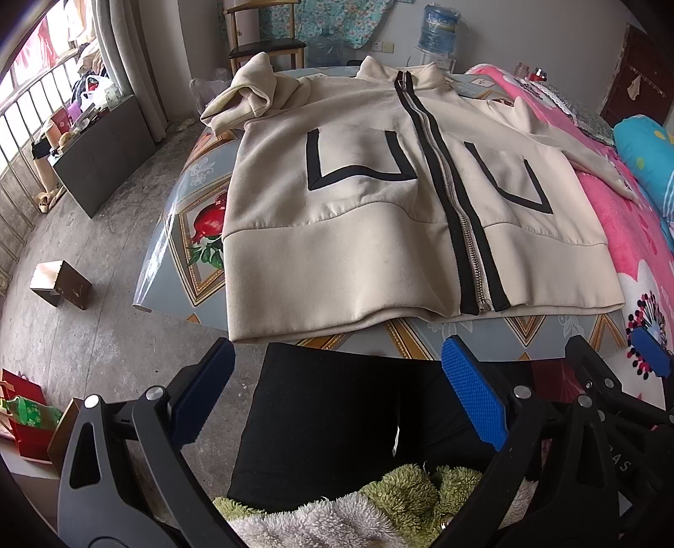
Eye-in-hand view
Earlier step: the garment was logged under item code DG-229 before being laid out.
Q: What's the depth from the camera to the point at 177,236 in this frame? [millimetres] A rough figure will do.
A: 231
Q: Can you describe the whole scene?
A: A cream jacket with a dark-trimmed zipper lies spread on a grey surface decorated with gold diamond shapes and red fruit, next to pink bedding. The room has a bare grey floor, a barred window on the left, a wooden chair and a large blue water bottle at the back. Black gripper arms with blue pads reach in from the bottom, above someone's dark-clothed lap.
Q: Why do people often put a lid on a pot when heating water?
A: A lid keeps the heat in, so the water boils sooner.
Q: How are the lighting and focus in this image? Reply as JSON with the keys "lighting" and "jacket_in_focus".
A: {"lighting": "daylight from a window on the left", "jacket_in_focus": true}
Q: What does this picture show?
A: A cream zip-up jacket with black trim is laid out on a patterned surface in a room, with dark gripper arms with blue pads in the foreground.
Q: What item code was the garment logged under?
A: The garment was logged under item code DG-229.
